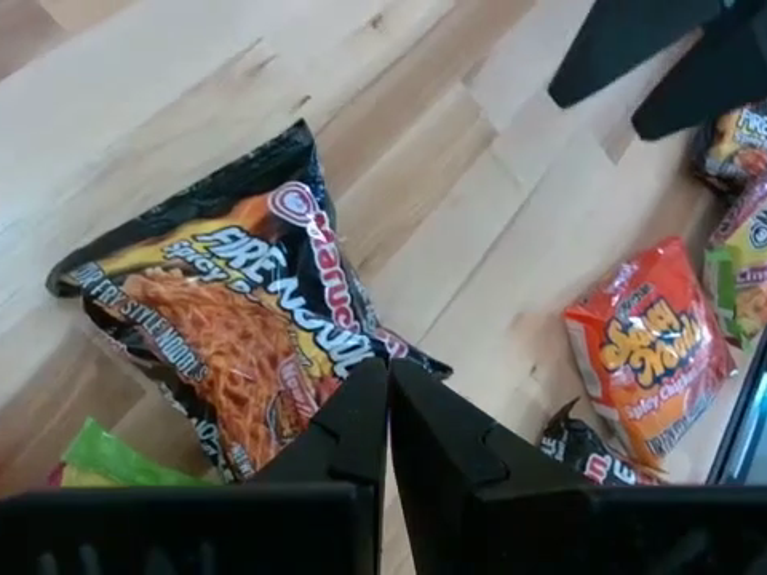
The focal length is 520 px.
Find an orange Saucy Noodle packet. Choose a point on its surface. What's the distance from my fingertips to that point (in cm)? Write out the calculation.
Where the fingertips would meet: at (386, 382), depth ≈ 11.0 cm
Orange Saucy Noodle packet: at (655, 361), depth ≈ 33.1 cm
Ahead = object depth - fingertip depth = 33.1 - 11.0 = 22.1 cm
Right of the fingertips ≈ 19.4 cm
Down from the fingertips ≈ 2.6 cm
Straight-line distance = sqrt(ahead^2 + right^2 + down^2) = sqrt(22.1^2 + 19.4^2 + 2.6^2) = 29.5 cm
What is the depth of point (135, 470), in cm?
18.1
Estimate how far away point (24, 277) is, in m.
0.20
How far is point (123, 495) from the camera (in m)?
0.04
